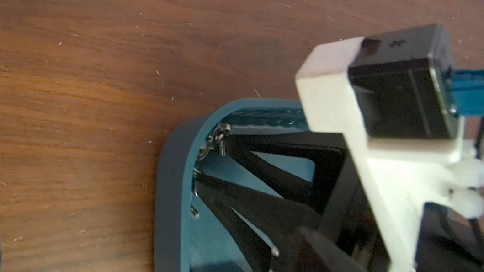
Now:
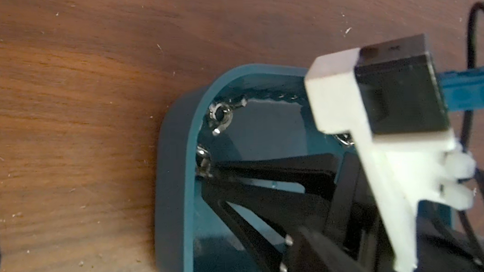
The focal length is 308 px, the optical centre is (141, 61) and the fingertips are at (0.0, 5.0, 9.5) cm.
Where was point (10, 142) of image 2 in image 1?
[13, 168]
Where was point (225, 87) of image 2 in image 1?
[224, 116]
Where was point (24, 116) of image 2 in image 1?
[27, 142]
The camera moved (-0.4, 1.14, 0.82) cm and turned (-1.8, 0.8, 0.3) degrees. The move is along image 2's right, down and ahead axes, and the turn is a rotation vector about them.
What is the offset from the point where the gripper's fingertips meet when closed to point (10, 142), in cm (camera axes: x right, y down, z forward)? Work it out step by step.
Same point in image 1: (13, 168)
Lens distortion: small, but non-square pixels can throw off triangulation
Depth ≈ 19.0 cm
Right of the camera ≈ -8.1 cm
Down from the camera ≈ 4.6 cm
From the fingertips = (right, down, depth) − fingertips = (-8.1, 4.6, 19.0) − (0.0, 5.0, 9.5) = (-8.1, -0.4, 9.5) cm
Between the fingers? no
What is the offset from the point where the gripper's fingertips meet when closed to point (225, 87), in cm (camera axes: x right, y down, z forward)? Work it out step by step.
Same point in image 1: (224, 116)
Lens distortion: small, but non-square pixels can throw off triangulation
Depth ≈ 18.1 cm
Right of the camera = (x − centre x) × depth / focal length = (225 − 141) × 18.1 / 308 = 4.9 cm
Down from the camera = (y − centre y) × depth / focal length = (87 − 61) × 18.1 / 308 = 1.5 cm
From the fingertips = (right, down, depth) − fingertips = (4.9, 1.5, 18.1) − (0.0, 5.0, 9.5) = (4.9, -3.5, 8.6) cm
Between the fingers? no
